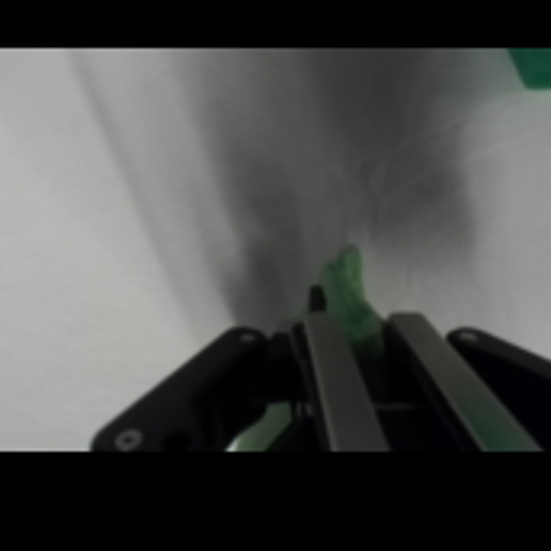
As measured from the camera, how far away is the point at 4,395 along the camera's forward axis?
25.3cm

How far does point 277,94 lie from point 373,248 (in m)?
0.09

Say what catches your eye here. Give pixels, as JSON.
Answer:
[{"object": "green triangle", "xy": [344, 286]}]

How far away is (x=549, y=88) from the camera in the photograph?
16.0cm

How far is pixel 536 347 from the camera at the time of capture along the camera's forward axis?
0.732 ft

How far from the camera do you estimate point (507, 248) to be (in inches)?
7.94

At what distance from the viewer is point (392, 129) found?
181 millimetres

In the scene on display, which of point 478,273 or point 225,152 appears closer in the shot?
point 225,152

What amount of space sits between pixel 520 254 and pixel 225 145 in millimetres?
159

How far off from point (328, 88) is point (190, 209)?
90 mm

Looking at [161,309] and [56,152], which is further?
[161,309]

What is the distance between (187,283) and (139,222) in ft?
0.14

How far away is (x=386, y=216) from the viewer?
19.7 centimetres

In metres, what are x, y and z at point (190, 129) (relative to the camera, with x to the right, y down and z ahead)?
(-0.041, -0.071, 0.184)

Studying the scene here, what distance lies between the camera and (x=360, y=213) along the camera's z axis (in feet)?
0.65

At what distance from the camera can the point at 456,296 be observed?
0.699 feet

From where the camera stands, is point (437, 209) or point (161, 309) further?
point (161, 309)

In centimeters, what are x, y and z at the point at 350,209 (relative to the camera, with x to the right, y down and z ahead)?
(3.8, -3.3, 19.7)
